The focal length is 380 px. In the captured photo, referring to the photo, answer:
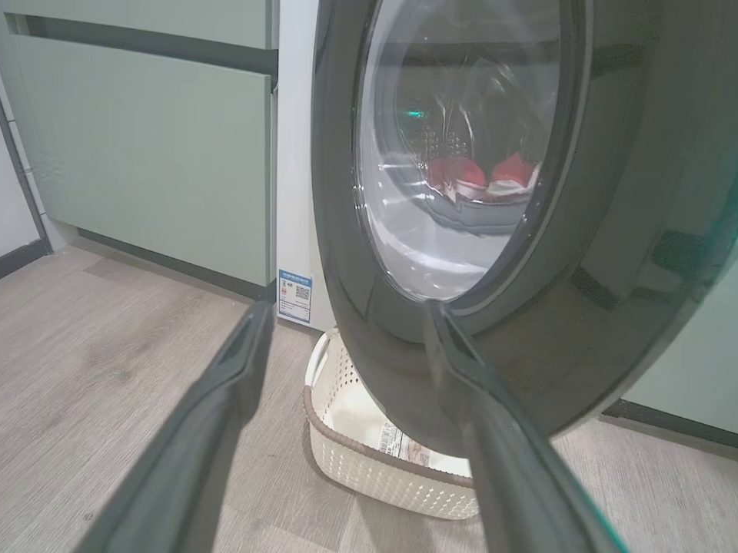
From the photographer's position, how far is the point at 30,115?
2.349 ft

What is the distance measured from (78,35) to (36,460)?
67.8cm

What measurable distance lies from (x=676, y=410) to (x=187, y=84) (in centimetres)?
96.9

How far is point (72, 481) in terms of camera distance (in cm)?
49.5

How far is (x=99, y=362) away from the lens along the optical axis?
2.185 feet

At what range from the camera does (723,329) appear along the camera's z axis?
1.760ft

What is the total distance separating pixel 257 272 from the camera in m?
0.75

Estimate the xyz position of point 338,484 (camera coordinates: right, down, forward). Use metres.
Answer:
(-0.045, 0.311, 0.549)

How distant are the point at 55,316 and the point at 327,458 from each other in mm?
659

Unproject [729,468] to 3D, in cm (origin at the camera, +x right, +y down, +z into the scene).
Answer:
(67.3, 35.9, 66.8)

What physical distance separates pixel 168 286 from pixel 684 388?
103.5cm

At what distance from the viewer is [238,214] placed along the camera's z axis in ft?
2.26

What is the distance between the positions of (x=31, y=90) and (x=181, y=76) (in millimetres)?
365

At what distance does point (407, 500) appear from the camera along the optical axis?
490 millimetres

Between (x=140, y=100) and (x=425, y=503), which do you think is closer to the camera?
(x=425, y=503)

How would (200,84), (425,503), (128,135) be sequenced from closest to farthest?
(425,503) → (200,84) → (128,135)

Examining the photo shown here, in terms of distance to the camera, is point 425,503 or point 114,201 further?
point 114,201

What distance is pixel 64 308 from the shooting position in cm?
76.6

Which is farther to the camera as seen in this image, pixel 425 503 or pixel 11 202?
pixel 11 202

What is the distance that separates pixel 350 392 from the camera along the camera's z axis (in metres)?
0.68

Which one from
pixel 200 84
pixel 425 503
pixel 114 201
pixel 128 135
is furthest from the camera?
pixel 114 201

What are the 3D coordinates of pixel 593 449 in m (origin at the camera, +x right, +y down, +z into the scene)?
(0.404, 0.313, 0.666)

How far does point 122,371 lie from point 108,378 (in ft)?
0.08
